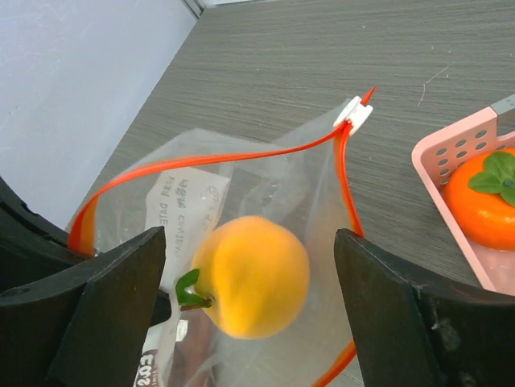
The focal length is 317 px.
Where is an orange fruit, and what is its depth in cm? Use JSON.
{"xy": [481, 197], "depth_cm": 23.0}
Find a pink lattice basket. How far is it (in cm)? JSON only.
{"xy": [446, 153], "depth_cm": 25.0}
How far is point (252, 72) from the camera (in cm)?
53.2
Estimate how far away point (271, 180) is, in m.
0.415
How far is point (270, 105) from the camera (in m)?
0.476
